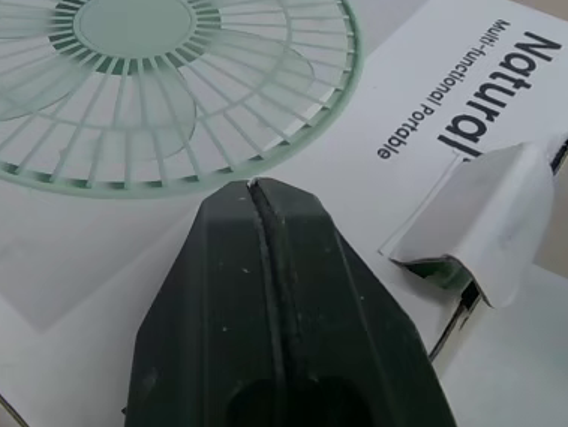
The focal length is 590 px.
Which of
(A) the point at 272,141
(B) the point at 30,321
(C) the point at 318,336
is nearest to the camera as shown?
(C) the point at 318,336

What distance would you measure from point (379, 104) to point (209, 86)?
0.129 ft

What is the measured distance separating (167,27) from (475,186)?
0.085 meters

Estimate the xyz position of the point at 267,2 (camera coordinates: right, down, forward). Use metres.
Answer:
(-0.004, -0.057, 0.155)

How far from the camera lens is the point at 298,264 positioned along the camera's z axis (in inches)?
2.84

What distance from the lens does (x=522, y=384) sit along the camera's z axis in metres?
0.180

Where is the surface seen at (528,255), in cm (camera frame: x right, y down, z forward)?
(4.3, 0.7, 11.0)

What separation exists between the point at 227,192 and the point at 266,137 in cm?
3.0

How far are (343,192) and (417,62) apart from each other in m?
0.047

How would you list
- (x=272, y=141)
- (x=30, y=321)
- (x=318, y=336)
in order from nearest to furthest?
(x=318, y=336), (x=30, y=321), (x=272, y=141)

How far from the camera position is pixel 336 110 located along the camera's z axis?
13.2 cm

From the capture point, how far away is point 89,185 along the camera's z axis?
113 millimetres

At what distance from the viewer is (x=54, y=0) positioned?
15.0 centimetres

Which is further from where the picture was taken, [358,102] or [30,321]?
[358,102]

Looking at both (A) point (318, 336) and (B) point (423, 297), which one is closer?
(A) point (318, 336)

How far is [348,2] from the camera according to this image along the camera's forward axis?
0.157 meters

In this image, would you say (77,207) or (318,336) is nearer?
(318,336)

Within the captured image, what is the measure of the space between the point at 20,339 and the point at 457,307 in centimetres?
7.2

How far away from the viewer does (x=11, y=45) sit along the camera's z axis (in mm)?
137

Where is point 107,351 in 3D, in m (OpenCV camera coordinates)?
(-0.028, 0.022, 0.093)

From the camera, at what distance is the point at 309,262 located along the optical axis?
2.87 inches

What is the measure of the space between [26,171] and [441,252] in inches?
3.13

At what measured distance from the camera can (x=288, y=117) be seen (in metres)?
0.130
